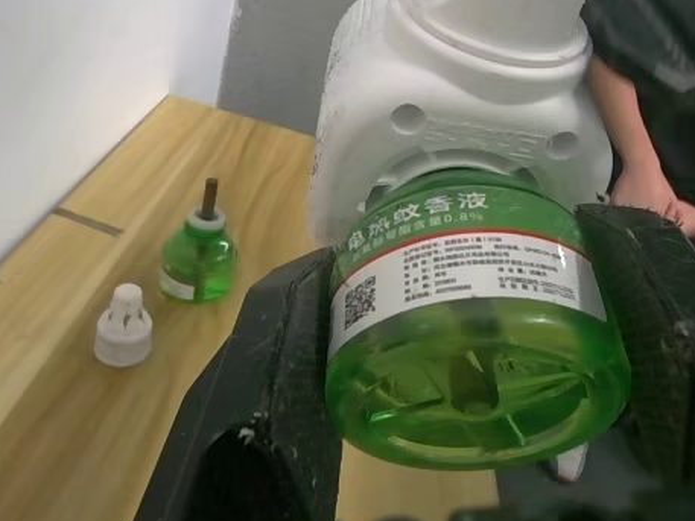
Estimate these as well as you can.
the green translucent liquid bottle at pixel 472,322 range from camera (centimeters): 7.1
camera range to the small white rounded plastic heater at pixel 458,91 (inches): 3.7
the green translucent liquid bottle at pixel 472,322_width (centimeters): 3.8
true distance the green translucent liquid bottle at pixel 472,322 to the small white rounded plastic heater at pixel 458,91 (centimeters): 3.9
